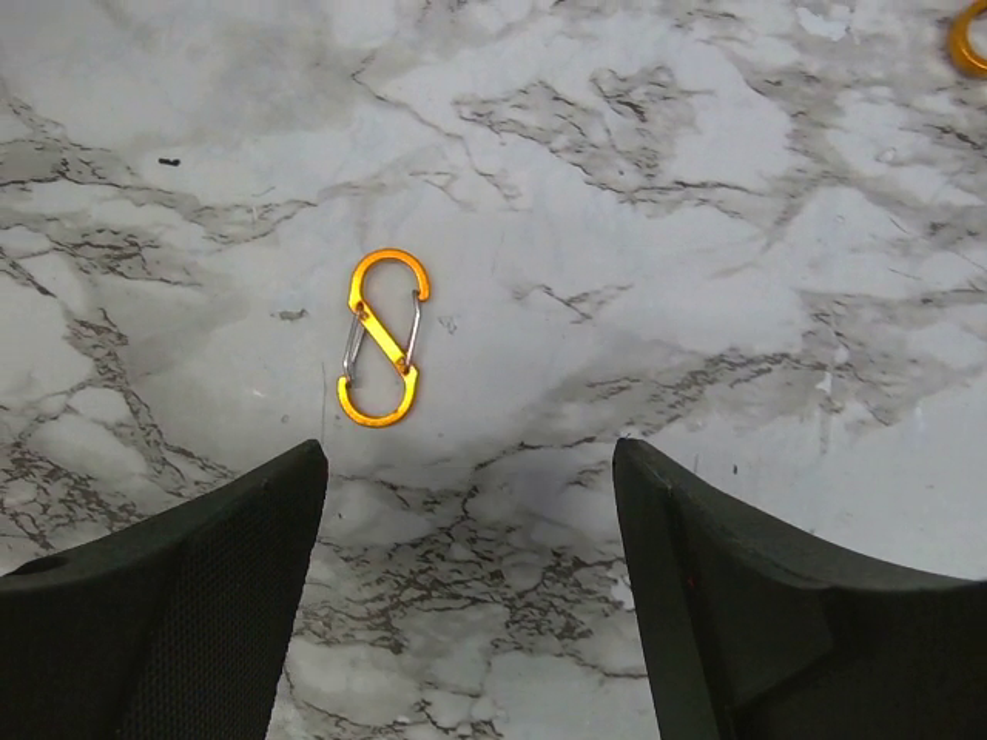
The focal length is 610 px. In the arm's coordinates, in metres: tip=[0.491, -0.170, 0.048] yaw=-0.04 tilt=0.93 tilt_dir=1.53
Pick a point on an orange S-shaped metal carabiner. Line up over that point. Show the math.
Orange S-shaped metal carabiner: at (383, 358)
Going straight down, the gripper lands at: (473, 447)
Error right in the image ≈ -0.026 m
Error up in the image ≈ 0.026 m
Image right, in the arm's axes = (cos(yaw), sin(yaw)) = (cos(-0.04), sin(-0.04)) = (0.999, -0.040)
Image up, in the arm's axes = (-sin(yaw), cos(yaw)) = (0.040, 0.999)
Move = error right × image right + error up × image up = -0.026 × (0.999, -0.040) + 0.026 × (0.040, 0.999) = (-0.025, 0.027) m
Target = tip + move = (0.491, -0.170) + (-0.025, 0.027) = (0.466, -0.143) m
Length of the move = √((-0.025)² + 0.027²) = 0.037 m
Lined up to begin with (within 0.02 m)? 0.037 ≥ 0.02, so no
